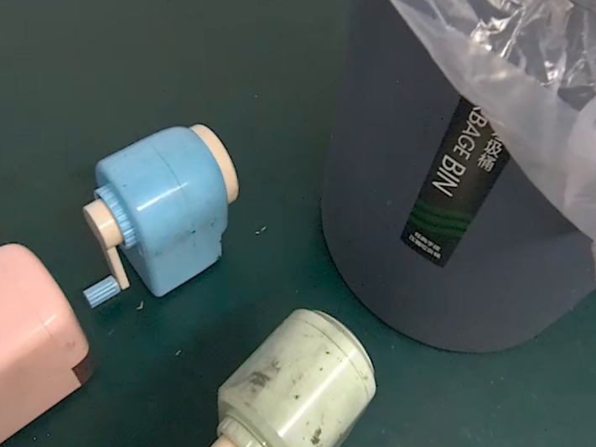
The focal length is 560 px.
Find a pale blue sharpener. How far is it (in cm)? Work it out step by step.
Pixel: (165, 185)
Endpoints: (161, 131), (161, 296)
Size in the image = 296 - 131 = 165 px
True size: about 9.2 cm
Depth = focal length * true size / size in the image = 560 * 9.2 / 165 = 31.2 cm
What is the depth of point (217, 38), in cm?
48.9
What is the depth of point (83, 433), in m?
0.307
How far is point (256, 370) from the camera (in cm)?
25.5
